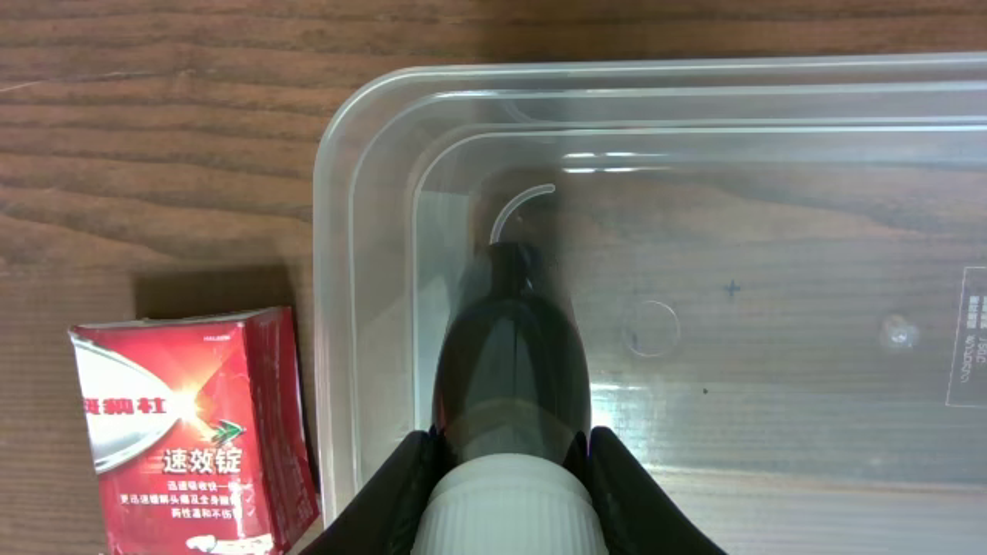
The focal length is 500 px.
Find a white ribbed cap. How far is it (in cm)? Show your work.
Pixel: (509, 503)
Opposite edges: (429, 504), (591, 504)
Apparent size = 591 - 429 = 162 px
True size ≈ 2.4 cm
Distance = focal length × true size / apparent size = 500 × 2.4 / 162 = 7.4 cm
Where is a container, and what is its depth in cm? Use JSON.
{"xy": [756, 216], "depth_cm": 17.2}
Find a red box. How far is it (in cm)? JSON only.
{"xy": [190, 380], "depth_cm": 16.5}
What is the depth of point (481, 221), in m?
0.168
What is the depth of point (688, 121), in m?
0.163
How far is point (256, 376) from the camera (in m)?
0.170
